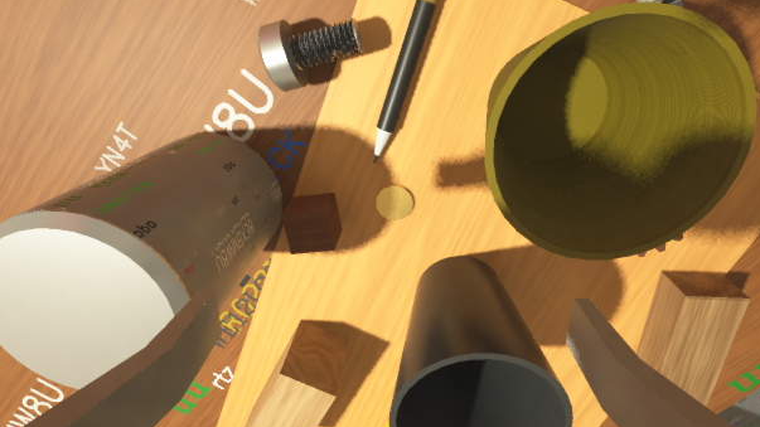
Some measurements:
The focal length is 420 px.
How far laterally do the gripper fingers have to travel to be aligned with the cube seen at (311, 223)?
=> I'd say 4.5cm to the left.
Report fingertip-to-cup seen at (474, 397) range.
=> Distance is 12.6cm.
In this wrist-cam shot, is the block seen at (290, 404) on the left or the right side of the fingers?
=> The block seen at (290, 404)? left.
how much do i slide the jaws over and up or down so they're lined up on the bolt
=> Move 4.2cm to the left and 7.4cm up.
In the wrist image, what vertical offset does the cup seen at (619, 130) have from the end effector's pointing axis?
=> Move 3.8cm up.
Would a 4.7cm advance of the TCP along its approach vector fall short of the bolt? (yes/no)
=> Yes.
